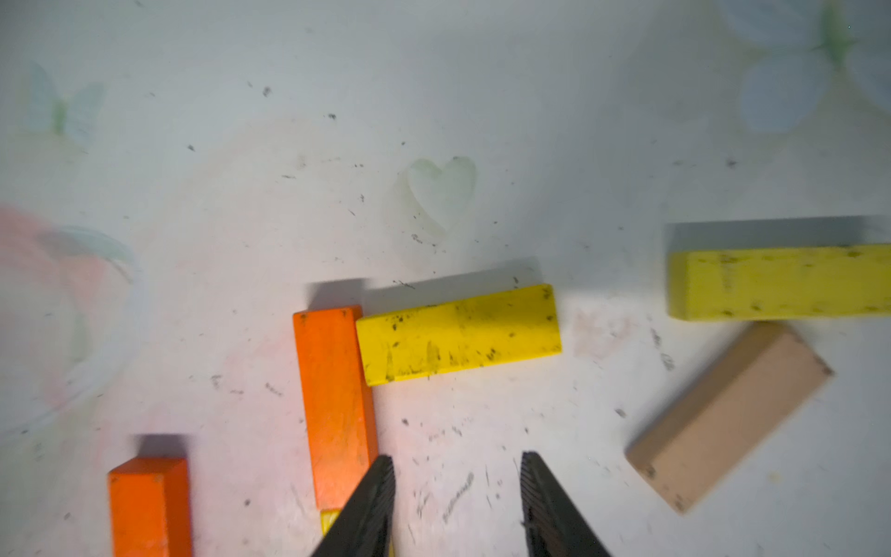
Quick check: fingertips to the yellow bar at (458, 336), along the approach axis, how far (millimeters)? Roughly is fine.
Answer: 53 millimetres
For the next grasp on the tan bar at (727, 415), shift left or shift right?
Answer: Right
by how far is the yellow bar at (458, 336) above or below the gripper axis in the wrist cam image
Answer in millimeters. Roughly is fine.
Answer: Up by 8 millimetres
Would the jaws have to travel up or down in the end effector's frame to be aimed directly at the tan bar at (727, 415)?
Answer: Down
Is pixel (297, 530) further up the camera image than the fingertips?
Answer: No
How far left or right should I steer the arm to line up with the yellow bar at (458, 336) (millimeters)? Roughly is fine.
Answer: Right by 3 millimetres
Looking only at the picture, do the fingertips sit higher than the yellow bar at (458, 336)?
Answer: No
